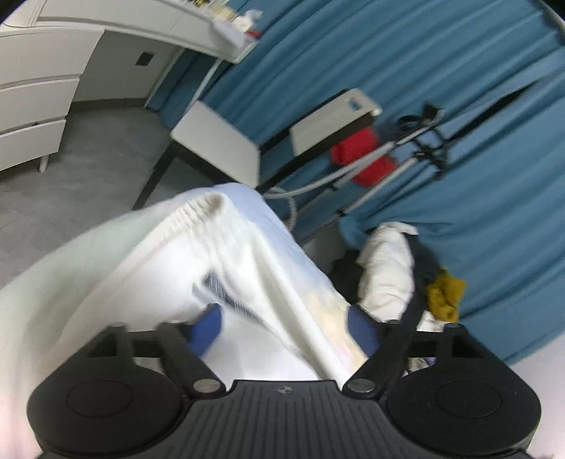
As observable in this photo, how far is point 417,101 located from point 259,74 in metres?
0.871

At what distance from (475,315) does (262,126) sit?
1.789 m

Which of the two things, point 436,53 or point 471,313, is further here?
point 471,313

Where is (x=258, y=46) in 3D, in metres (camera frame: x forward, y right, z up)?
(1.175, -0.163, 1.115)

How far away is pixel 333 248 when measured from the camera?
141.3cm

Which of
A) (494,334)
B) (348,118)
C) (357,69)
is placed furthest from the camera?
(494,334)

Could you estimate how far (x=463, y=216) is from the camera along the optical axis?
1.241m

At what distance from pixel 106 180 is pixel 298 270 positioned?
114.4 cm

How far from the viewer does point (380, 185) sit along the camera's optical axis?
109.5 centimetres

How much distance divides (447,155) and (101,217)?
1438 millimetres

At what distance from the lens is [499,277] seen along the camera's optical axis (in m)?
1.257

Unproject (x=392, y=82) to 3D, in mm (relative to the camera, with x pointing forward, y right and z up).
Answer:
(1106, 545, 841)

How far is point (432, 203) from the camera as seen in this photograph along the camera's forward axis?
1285 mm

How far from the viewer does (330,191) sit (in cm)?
134.8

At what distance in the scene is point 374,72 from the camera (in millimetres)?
1103

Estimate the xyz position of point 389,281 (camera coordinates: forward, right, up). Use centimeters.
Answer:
(95.8, 39.1, -13.9)

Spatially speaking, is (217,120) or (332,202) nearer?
(217,120)

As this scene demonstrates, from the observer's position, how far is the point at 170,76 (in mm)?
1372

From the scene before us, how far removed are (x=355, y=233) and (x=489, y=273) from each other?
91.2cm

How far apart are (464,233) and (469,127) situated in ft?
1.960

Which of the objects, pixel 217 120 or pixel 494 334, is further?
pixel 494 334

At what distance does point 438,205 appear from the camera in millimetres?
1275

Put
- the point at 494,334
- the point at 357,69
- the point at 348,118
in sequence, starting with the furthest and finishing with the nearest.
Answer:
the point at 494,334 → the point at 357,69 → the point at 348,118
